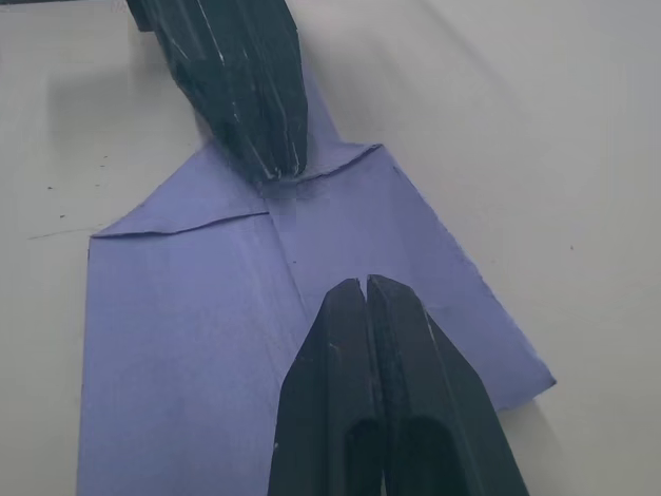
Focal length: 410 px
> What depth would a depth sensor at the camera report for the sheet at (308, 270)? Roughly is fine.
11 cm
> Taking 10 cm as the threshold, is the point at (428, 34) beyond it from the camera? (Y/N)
Y
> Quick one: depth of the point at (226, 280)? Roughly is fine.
10 cm
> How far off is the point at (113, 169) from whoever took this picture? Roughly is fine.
13 cm
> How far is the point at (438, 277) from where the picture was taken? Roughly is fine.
10 cm
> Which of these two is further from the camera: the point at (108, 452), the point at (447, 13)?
the point at (447, 13)
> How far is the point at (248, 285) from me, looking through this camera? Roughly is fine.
10 cm
